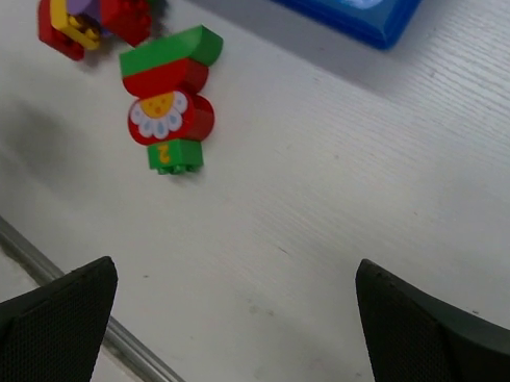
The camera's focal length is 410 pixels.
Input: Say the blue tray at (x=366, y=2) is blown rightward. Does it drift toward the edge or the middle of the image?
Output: the edge
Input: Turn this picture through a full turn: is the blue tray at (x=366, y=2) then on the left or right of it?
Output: right
